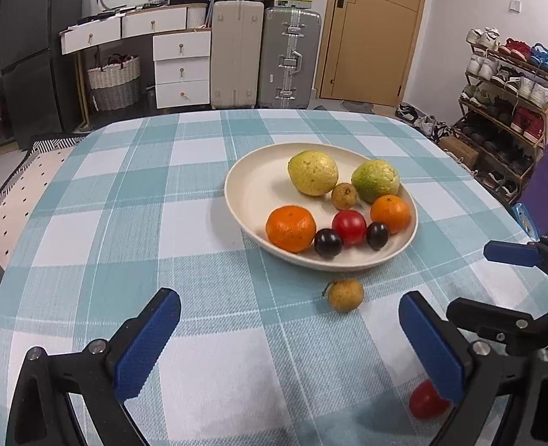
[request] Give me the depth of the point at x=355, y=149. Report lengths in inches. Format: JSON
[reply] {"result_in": 18.2}
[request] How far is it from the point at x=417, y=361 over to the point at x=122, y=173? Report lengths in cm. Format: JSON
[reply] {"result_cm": 45.0}
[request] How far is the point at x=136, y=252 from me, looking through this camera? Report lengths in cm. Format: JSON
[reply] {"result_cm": 25.5}
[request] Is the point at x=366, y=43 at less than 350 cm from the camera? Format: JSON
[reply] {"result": true}
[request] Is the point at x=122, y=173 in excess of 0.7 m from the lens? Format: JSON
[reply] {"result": false}
